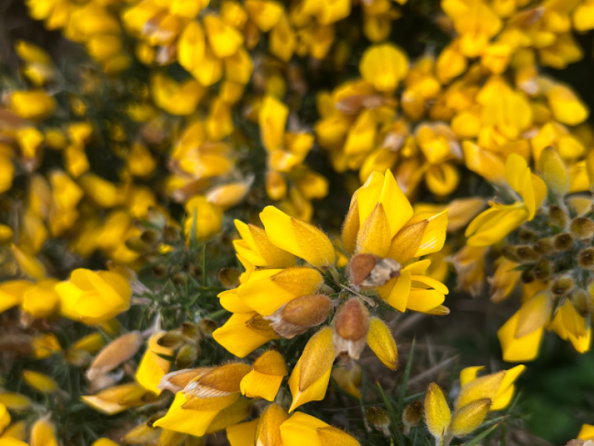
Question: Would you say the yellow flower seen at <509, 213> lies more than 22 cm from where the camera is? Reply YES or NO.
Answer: NO

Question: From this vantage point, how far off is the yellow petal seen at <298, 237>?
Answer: Around 12.9 cm

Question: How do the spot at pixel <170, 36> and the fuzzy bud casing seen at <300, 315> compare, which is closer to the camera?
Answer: The fuzzy bud casing seen at <300, 315>

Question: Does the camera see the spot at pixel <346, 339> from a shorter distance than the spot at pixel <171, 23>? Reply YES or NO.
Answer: YES

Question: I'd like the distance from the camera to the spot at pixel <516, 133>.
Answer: Around 18.3 cm

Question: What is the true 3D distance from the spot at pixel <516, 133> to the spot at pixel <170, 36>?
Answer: Around 10.2 cm

